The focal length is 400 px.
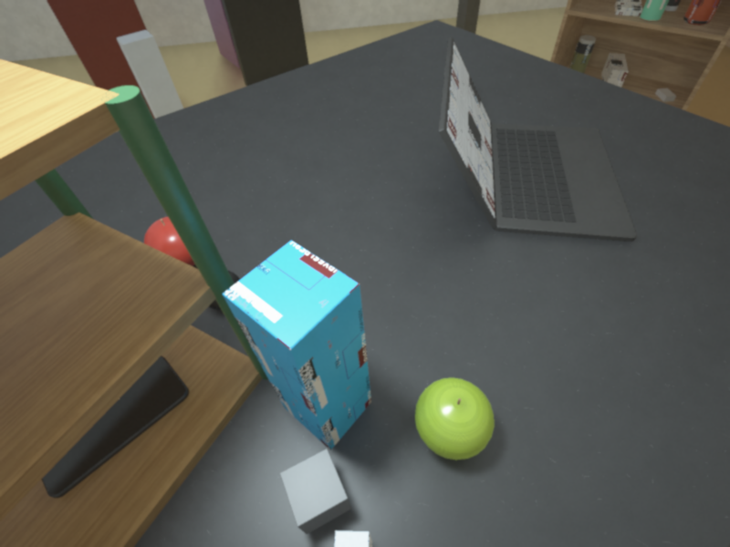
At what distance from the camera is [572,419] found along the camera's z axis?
17.31 inches

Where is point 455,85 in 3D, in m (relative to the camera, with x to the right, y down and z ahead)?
(0.144, -0.299, 0.631)

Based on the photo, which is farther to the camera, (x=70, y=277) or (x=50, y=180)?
(x=50, y=180)

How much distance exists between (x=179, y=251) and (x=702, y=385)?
2.226 ft

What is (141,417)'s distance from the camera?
0.441 m

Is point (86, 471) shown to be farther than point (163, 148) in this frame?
Yes

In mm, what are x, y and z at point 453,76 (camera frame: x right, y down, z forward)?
(140, -313, 631)

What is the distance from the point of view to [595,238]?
0.607 m

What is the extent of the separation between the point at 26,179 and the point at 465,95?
2.089ft

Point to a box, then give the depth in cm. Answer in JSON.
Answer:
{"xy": [307, 338], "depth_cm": 27.1}

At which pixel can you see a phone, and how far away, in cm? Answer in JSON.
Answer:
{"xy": [119, 427], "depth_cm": 43.6}

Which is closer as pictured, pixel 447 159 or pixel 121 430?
pixel 121 430

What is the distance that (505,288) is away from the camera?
0.559m

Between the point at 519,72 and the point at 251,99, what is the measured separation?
25.97 inches

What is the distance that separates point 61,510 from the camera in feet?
1.289

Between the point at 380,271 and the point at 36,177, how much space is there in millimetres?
434

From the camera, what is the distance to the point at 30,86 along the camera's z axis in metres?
0.240

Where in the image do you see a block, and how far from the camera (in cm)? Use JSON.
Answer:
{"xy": [315, 491], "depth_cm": 36.3}

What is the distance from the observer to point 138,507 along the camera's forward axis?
39.2cm

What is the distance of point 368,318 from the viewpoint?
53.9cm
